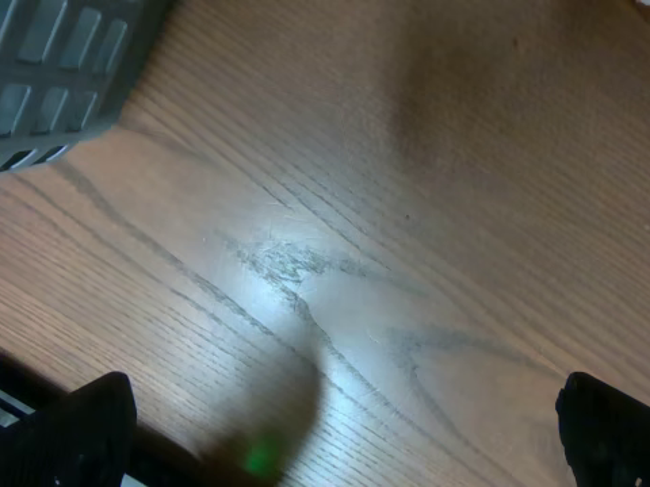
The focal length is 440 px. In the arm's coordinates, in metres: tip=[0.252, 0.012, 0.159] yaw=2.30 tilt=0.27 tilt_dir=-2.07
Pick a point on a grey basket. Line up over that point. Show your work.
Grey basket: at (23, 66)
Going straight down, the gripper lands at: (366, 245)
Error right in the picture ≈ -0.122 m
Error up in the picture ≈ 0.082 m
Picture right, in the arm's axes = (cos(yaw), sin(yaw)) = (cos(2.30), sin(2.30)) = (-0.666, 0.746)
Picture up, in the arm's axes = (-sin(yaw), cos(yaw)) = (-0.746, -0.666)
Move = error right · picture right + error up · picture up = -0.122 · (-0.666, 0.746) + 0.082 · (-0.746, -0.666) = (0.020, -0.146) m
Goal = tip + move = (0.252, 0.012) + (0.020, -0.146) = (0.272, -0.134) m
Length of the move = √(0.020² + (-0.146)²) = 0.147 m
Lined up before moving (within 0.02 m)? 0.147 ≥ 0.02, so no
